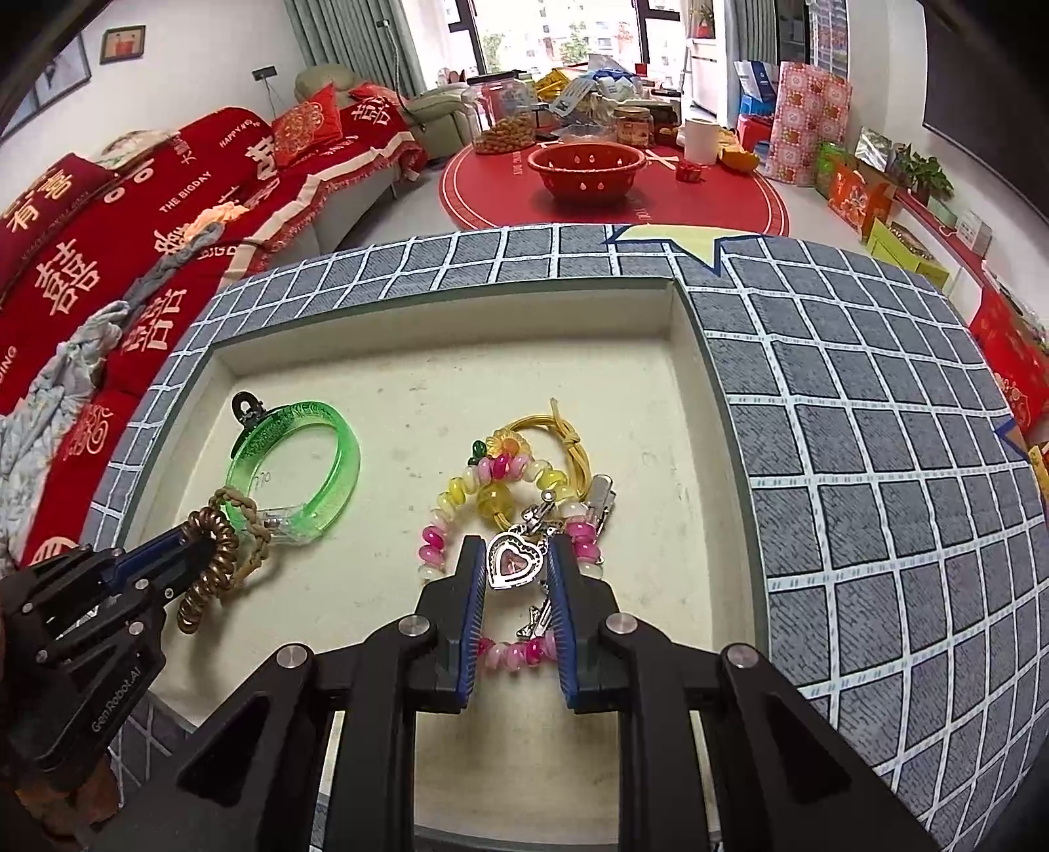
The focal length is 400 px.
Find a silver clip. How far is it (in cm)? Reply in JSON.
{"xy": [598, 498], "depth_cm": 13.9}
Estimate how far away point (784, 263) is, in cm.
22.0
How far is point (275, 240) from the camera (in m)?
0.890
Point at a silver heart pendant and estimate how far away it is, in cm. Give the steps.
Position in the image: (515, 560)
Opposite edges: (515, 533), (515, 586)
Size in the image = 586 − 533 = 53 px
Real size ≈ 1.8 cm
Depth = focal length × real size / size in the image = 400 × 1.8 / 53 = 13.6 cm
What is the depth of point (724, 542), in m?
0.119
